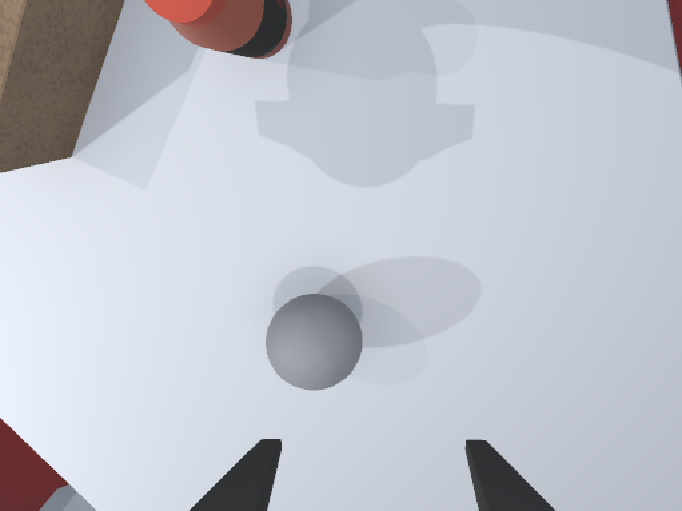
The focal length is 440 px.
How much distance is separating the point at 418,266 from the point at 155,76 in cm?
20.6

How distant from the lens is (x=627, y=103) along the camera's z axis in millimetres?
267

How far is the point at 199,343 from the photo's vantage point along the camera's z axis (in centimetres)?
35.8

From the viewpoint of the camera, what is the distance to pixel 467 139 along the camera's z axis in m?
0.284

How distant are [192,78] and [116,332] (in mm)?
204

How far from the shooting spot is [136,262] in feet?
1.110

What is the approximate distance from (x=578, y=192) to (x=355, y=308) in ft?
0.569

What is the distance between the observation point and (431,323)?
1.085 feet

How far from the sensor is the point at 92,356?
0.372 meters

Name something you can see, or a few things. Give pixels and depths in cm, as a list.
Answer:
- ball (314, 342): 27.5 cm

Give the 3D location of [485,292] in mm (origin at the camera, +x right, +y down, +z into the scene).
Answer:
(106, 28, 318)

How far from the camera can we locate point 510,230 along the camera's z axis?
0.985 feet

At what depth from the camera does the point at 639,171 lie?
0.913ft

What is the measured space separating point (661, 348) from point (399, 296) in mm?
206

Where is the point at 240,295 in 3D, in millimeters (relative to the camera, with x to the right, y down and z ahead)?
(-74, 31, 339)
